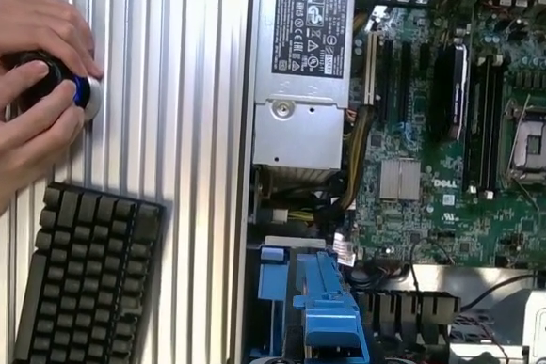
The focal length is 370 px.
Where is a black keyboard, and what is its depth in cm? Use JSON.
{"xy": [97, 238], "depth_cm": 39.2}
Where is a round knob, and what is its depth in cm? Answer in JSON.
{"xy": [87, 98], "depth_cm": 39.5}
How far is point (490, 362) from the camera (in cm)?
28.7
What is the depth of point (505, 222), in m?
0.425
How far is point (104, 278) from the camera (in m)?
0.391
